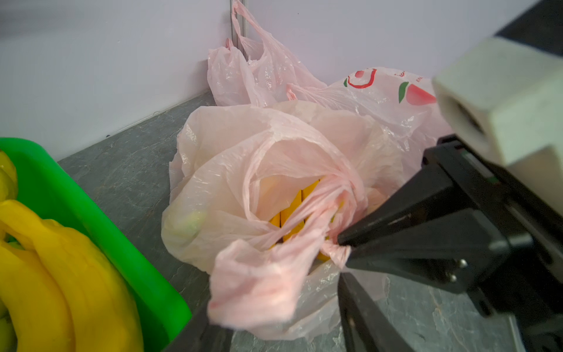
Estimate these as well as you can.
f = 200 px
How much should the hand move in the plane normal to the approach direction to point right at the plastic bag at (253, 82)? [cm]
Shift 6.4 centimeters left and 6.0 centimeters up.
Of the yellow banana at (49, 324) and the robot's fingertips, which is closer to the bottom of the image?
The yellow banana at (49, 324) is closer to the bottom edge than the robot's fingertips.
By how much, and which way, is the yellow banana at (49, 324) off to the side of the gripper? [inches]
6.3 inches left, approximately.
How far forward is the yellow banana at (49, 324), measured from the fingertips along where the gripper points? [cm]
1.5 centimeters more.
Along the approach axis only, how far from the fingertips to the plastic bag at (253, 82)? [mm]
Roughly 388 millimeters ahead of the tips.
